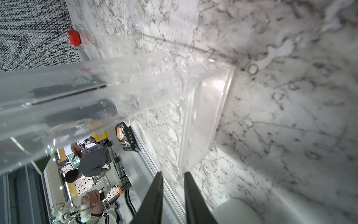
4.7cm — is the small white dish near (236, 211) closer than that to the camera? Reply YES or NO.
NO

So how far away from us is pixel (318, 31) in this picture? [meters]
0.047m

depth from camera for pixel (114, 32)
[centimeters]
19.2cm

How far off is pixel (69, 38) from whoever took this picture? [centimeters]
41.2cm

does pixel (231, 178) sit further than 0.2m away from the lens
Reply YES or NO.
NO

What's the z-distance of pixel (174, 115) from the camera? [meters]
0.141m

